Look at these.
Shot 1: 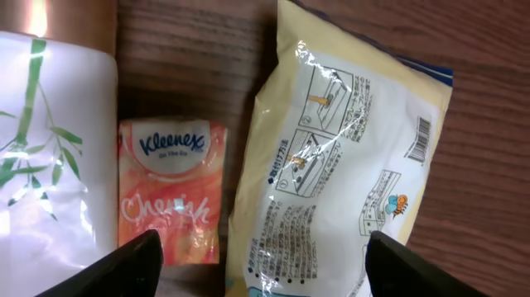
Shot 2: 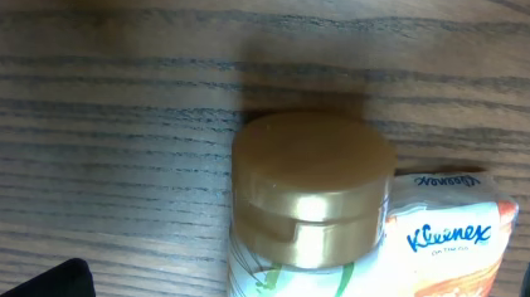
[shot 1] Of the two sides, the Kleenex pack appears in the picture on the left.
